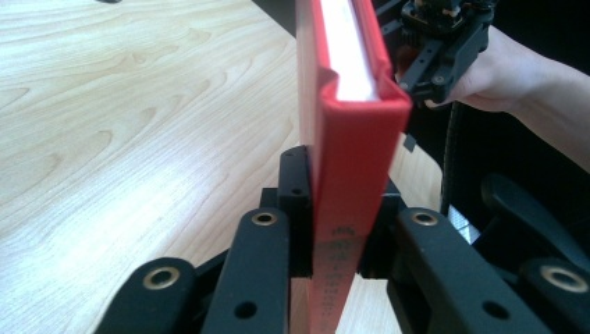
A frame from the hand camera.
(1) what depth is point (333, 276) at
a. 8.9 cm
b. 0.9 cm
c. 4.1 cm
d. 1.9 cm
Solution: a
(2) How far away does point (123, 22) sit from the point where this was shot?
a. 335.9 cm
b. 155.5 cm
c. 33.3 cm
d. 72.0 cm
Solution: c
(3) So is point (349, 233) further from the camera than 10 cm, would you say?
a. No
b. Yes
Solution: a
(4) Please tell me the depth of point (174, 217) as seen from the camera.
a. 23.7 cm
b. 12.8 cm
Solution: a
